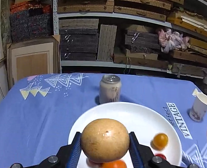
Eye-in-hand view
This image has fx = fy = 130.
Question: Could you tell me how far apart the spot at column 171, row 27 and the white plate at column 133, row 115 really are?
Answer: 1229 mm

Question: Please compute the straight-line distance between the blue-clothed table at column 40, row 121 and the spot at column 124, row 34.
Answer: 1211 mm

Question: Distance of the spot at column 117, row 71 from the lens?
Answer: 1379 mm

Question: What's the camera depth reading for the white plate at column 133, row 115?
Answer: 343 mm

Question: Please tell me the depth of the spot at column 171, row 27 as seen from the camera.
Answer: 1119 mm

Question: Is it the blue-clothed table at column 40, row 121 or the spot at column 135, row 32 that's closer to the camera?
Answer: The blue-clothed table at column 40, row 121

